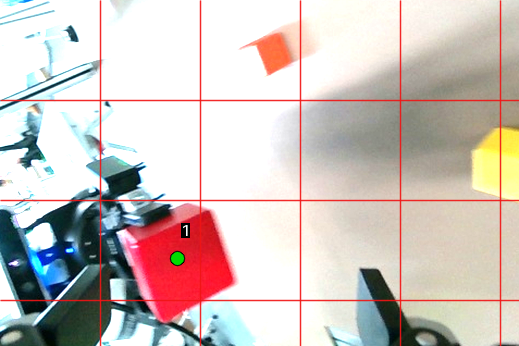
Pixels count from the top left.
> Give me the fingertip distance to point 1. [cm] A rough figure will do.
14
